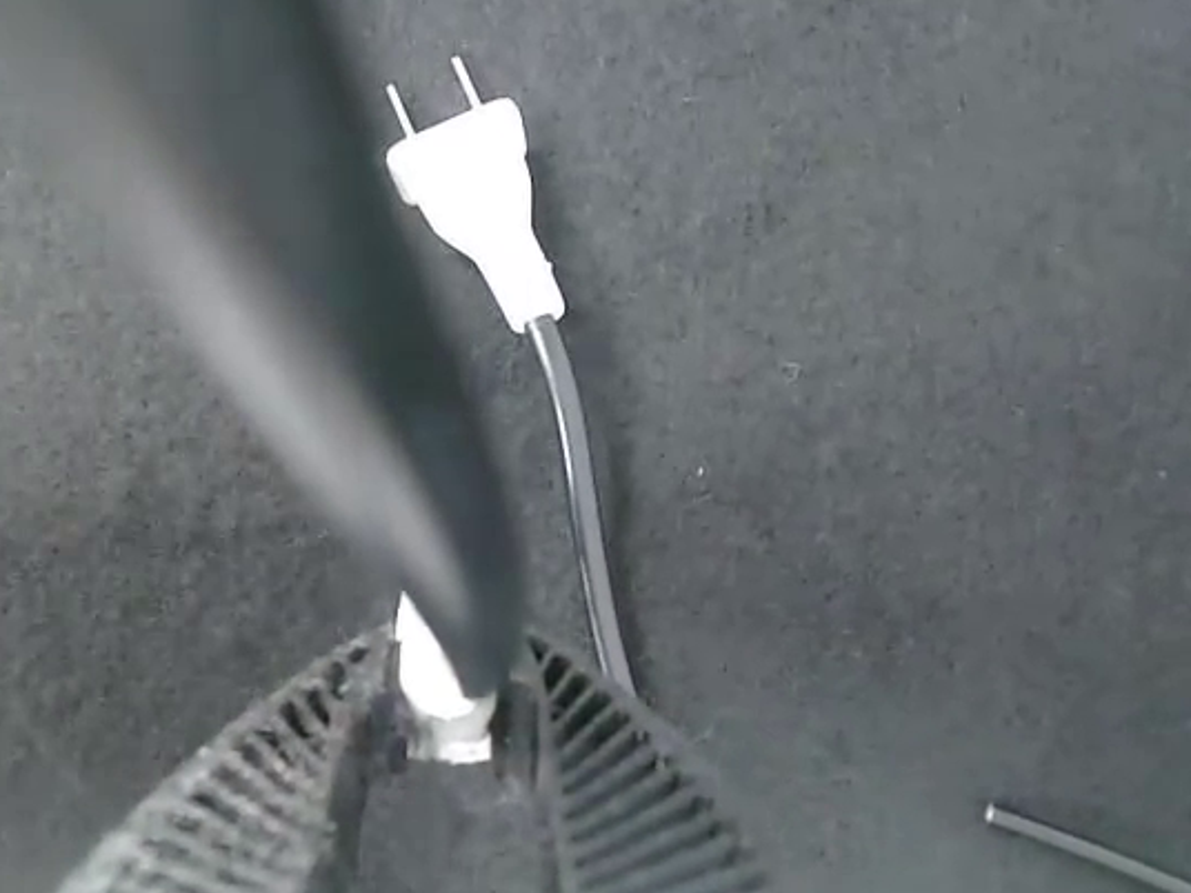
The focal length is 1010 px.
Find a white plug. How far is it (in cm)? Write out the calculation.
Position in the image: (463, 169)
Edge pixels: (420, 210), (529, 185)
Size in pixels = sqrt((529 - 420)**2 + (210 - 185)**2) = 112 px
Physical size ~ 1.9 cm
Distance from the camera = focal length * physical size / size in pixels = 1010 * 1.9 / 112 = 17.1 cm
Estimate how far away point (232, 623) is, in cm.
18.0
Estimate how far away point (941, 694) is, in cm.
17.0
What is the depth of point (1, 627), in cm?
18.3
